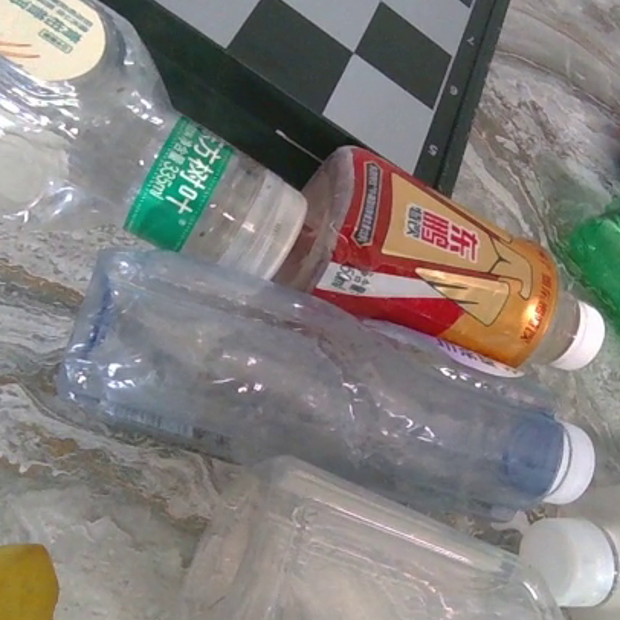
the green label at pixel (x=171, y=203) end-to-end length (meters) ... 0.038
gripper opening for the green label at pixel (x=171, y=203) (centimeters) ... 1.8
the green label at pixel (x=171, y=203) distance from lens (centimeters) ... 17.6
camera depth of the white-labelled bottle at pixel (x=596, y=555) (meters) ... 0.205
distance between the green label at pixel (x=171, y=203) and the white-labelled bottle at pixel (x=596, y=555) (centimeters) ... 18.1
